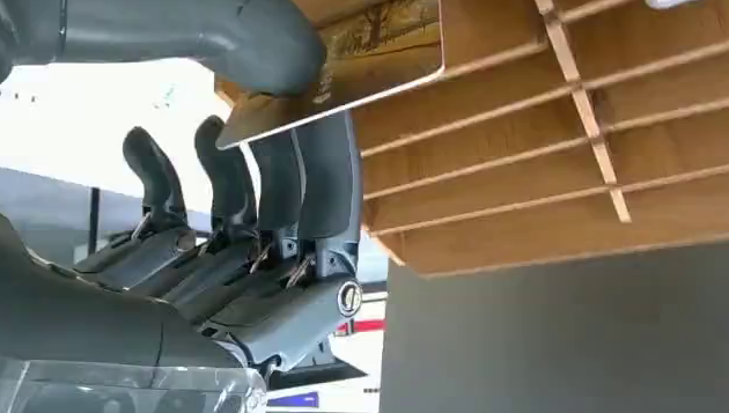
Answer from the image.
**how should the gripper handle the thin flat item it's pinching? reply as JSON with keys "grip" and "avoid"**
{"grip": "light pinch on the flat faces near an edge", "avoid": "bending it or squeezing hard enough to crease it"}

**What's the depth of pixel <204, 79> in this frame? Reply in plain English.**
Its depth is about 10.7 inches.

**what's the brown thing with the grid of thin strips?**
a wooden rack with slots

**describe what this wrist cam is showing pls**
A dark grey robot hand pinches a thin card between its thumb and finger next to a slotted wooden rack.

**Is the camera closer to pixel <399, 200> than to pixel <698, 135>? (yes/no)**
No.

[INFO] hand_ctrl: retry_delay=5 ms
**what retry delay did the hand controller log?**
The logged retry delay is 5 ms.

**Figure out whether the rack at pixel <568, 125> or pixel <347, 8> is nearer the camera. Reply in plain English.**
Pixel <347, 8> is closer to the camera.

